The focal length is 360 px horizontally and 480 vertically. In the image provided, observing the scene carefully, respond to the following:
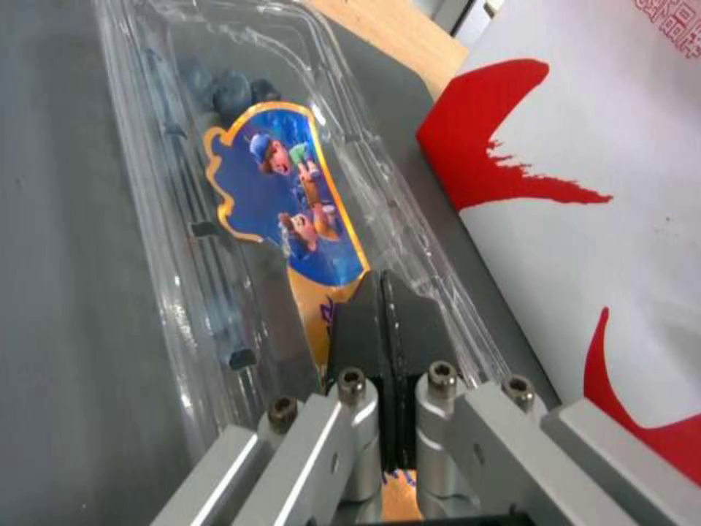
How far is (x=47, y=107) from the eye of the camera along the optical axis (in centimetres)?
12.1

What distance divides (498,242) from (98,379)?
0.23 meters

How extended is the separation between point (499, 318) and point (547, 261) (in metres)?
0.04

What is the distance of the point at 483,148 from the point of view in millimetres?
242

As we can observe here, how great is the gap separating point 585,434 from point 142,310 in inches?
4.69

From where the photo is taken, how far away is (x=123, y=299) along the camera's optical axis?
105 millimetres

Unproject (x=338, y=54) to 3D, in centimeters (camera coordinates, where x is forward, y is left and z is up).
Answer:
(27.6, 0.9, 12.4)

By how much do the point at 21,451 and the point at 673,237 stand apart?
0.24 m

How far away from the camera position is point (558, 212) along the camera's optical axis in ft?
0.67

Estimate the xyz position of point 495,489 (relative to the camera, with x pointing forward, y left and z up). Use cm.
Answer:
(7.7, -3.2, -3.6)

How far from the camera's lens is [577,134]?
0.637 ft

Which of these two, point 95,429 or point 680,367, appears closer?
point 95,429

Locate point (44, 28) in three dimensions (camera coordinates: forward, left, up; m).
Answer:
(0.136, 0.117, 0.069)

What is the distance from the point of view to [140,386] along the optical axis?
9.7 centimetres

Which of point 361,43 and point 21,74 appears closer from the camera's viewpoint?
point 21,74

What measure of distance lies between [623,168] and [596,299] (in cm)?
5.3

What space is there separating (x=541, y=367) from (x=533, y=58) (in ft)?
0.47

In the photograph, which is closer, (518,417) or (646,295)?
(518,417)

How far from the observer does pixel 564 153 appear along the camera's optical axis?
0.654 feet

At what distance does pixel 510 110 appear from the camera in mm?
226

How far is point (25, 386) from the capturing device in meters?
0.08

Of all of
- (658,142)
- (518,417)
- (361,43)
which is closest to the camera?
(518,417)

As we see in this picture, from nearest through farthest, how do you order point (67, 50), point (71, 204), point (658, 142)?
1. point (71, 204)
2. point (67, 50)
3. point (658, 142)
